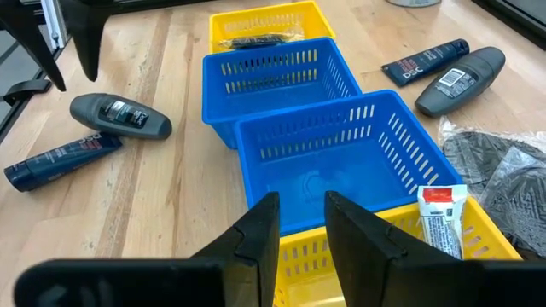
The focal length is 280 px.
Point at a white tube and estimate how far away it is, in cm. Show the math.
Location: (442, 217)
Opposite edges: (421, 221), (461, 221)
Apparent span = 461 - 421 = 40 px
True span: about 2.7 cm
Depth = focal length * true span / apparent span = 280 * 2.7 / 40 = 18.9 cm
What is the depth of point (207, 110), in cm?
26.4
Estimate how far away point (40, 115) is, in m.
0.365
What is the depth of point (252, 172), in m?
0.234
